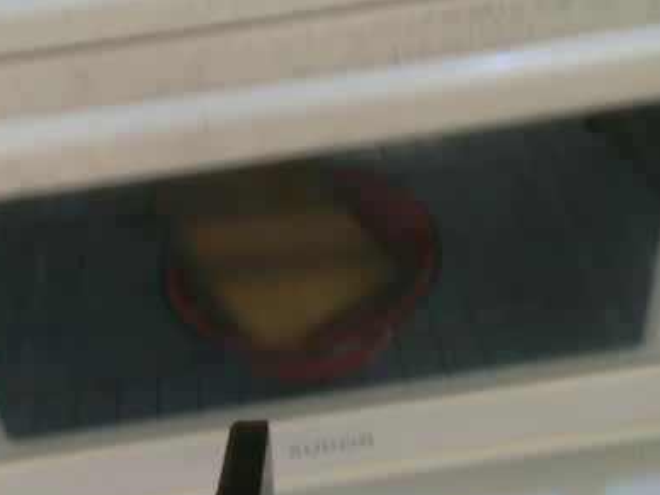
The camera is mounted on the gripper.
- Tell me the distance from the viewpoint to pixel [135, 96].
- about 15.0 inches
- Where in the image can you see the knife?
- not in this picture
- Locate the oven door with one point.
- [307, 269]
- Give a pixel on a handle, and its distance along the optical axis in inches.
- [291, 108], 13.4 inches
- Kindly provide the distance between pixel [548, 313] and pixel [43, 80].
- about 9.7 inches
